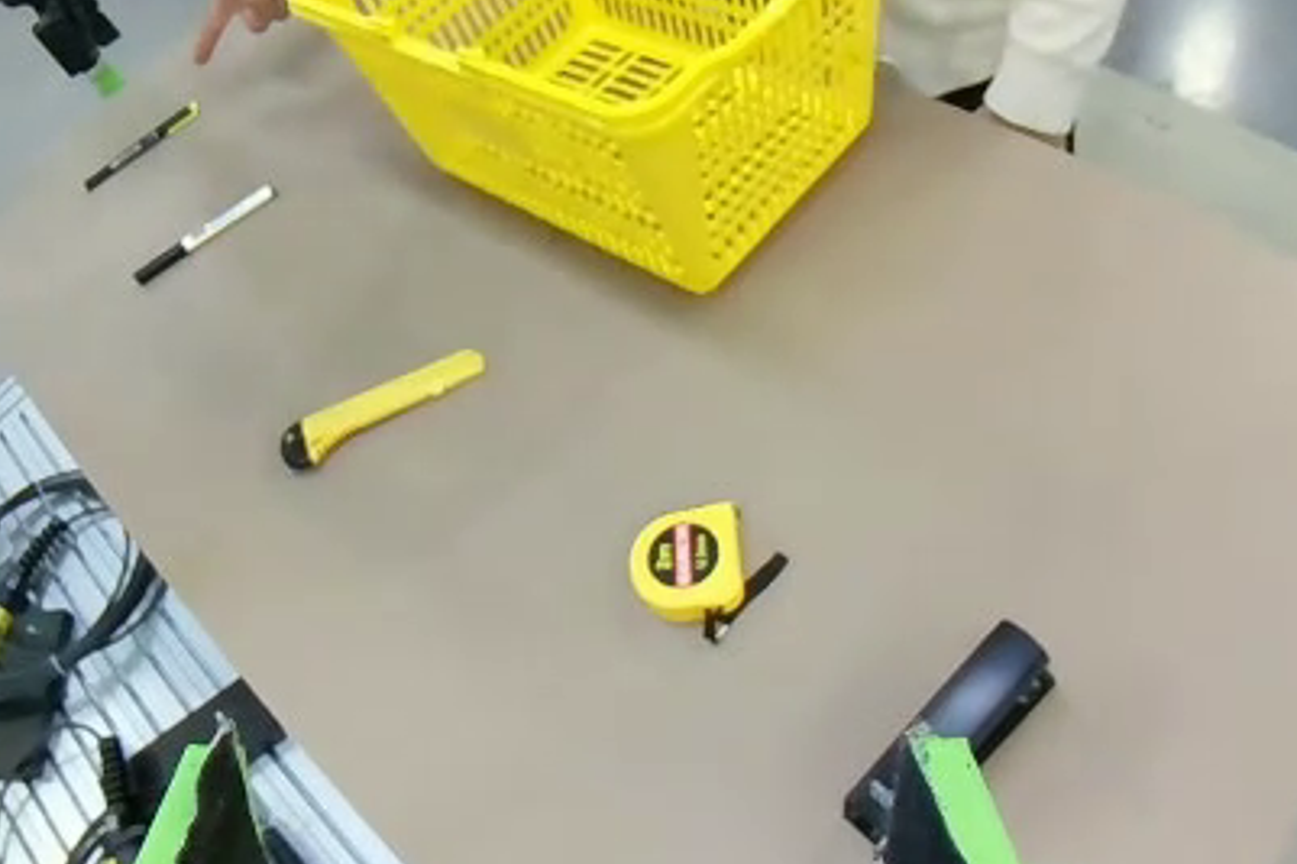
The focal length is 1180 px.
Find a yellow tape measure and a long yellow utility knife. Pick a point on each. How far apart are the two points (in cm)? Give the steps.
Yellow tape measure: at (690, 564), depth ≈ 61.0 cm
Long yellow utility knife: at (386, 406), depth ≈ 75.1 cm
Gap in the image plane ≈ 19.8 cm
Depth gap = 75.1 − 61.0 = 14.1 cm
Distance = √(gap in the image plane² + depth gap²) = √(19.8² + 14.1²) = 24.3 cm
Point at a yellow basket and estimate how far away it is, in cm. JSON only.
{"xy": [625, 30], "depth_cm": 90.6}
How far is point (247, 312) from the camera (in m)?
0.863
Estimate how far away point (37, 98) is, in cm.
311.9
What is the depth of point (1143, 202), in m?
0.672
